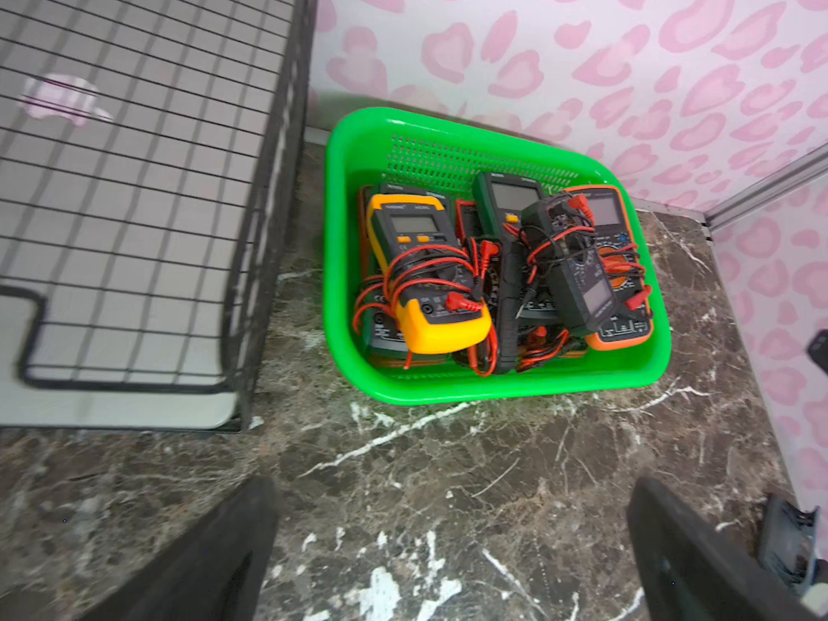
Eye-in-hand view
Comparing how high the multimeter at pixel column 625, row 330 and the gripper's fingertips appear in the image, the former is higher.
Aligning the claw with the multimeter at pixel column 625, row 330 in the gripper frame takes 7 in to the right and 5 in down.
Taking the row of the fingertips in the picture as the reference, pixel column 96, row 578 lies below it.
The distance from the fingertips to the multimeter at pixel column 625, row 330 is 14 in.
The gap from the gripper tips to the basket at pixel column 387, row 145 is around 13 in.
